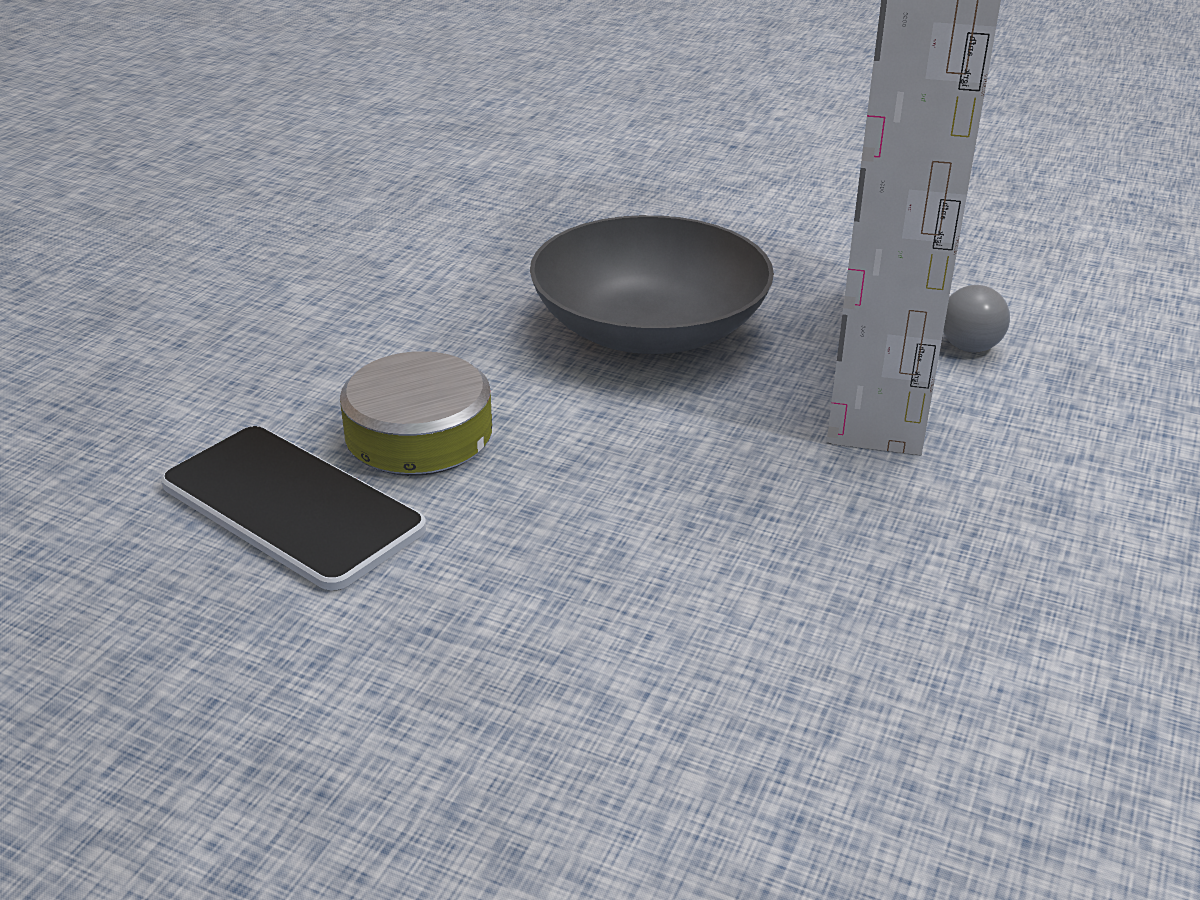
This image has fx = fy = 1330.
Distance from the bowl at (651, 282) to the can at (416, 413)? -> Estimated: 25.0 cm.
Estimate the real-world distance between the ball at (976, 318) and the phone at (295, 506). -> 42.9 cm or so.
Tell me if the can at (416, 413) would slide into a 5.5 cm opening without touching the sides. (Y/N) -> N
